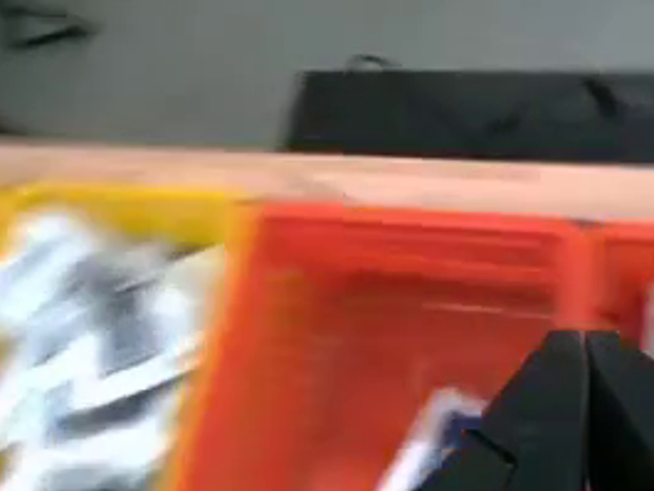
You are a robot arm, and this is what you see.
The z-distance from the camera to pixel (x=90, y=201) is thirty centimetres.
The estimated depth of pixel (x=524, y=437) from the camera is seven centimetres.
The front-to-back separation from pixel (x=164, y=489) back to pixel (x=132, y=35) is one hundred forty-eight centimetres.
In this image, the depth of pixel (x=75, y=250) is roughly thirty-one centimetres.
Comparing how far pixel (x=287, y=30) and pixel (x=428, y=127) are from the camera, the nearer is pixel (x=428, y=127).
